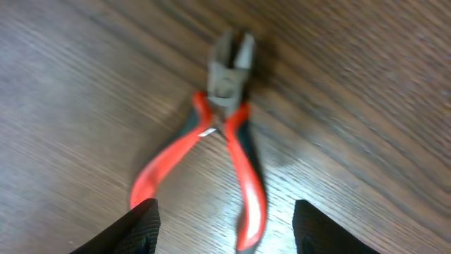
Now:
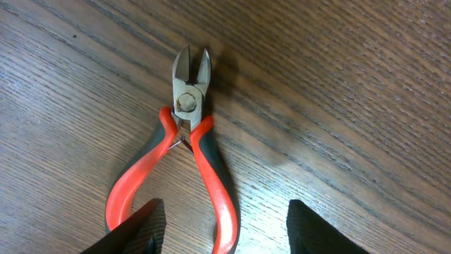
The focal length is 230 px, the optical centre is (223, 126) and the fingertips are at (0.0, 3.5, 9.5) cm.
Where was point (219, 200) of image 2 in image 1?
[249, 192]
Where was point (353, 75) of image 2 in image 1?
[399, 66]
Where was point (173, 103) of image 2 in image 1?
[208, 88]
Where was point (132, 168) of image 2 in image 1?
[160, 155]
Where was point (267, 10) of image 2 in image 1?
out of view
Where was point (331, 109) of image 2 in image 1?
[372, 101]
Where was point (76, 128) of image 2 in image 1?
[101, 112]
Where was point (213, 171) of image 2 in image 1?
[246, 162]
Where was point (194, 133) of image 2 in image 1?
[229, 121]
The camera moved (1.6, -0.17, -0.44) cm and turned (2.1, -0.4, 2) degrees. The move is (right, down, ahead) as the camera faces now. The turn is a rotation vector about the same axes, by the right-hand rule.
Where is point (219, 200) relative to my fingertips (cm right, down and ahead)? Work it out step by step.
Match in image 1: (249, 192)
Lens distortion: small
With the camera's turn undone = (249, 192) rotated by (-2.1, 0.4, -2) degrees = (253, 200)
Disparity in x = 253 - 219 = 34 px
Pixels from centre = 253 - 223 = 30 px
Depth = (focal length * move right - pixels from centre * move ahead) / disparity = (230 * 1.6 - 30 * (-0.44)) / 34 = (368 - (-13.2)) / 34 = 381.2 / 34 = 11.2 cm
Right of the camera = (x - centre x) * depth / focal length = (219 - 223) * 11.2 / 230 = -0.2 cm
Down from the camera = (y - centre y) * depth / focal length = (200 - 126) * 11.2 / 230 = 3.6 cm
From the fingertips = (right, down, depth) - fingertips = (-0.2, 3.6, 11.2) - (0.0, 3.5, 9.5) = (-0.2, 0.1, 1.7) cm
Would closing now pinch that exact spot? no
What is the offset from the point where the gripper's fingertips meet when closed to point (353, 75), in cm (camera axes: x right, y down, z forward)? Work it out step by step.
Match in image 1: (399, 66)
Lens distortion: small
With the camera's turn undone = (399, 66) rotated by (-2.1, 0.4, -2) degrees = (398, 69)
Disparity in x = 398 - 353 = 45 px
Pixels from centre = 398 - 223 = 175 px
Depth = (focal length * move right - pixels from centre * move ahead) / disparity = (230 * 1.6 - 175 * (-0.44)) / 45 = (368 - (-77)) / 45 = 445 / 45 = 9.9 cm
Right of the camera = (x - centre x) * depth / focal length = (353 - 223) * 9.9 / 230 = 5.6 cm
Down from the camera = (y - centre y) * depth / focal length = (75 - 126) * 9.9 / 230 = -2.2 cm
From the fingertips = (right, down, depth) - fingertips = (5.6, -2.2, 9.9) - (0.0, 3.5, 9.5) = (5.6, -5.7, 0.4) cm
Would closing now pinch that exact spot? no
